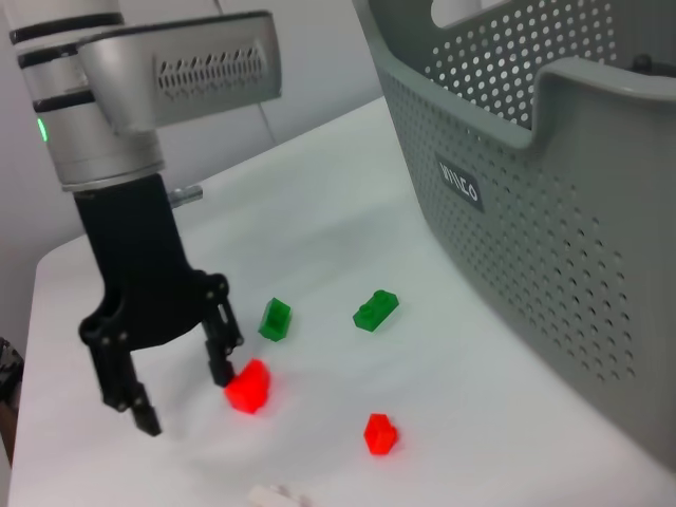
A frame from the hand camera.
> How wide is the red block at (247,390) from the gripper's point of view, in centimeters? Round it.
The red block at (247,390) is approximately 3 centimeters in width.
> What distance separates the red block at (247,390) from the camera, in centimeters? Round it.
The red block at (247,390) appears at a camera distance of 41 centimeters.
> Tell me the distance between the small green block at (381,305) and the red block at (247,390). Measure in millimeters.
The direct distance between the small green block at (381,305) and the red block at (247,390) works out to 109 millimeters.
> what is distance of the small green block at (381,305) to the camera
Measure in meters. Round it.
The small green block at (381,305) appears at a camera distance of 0.45 meters.
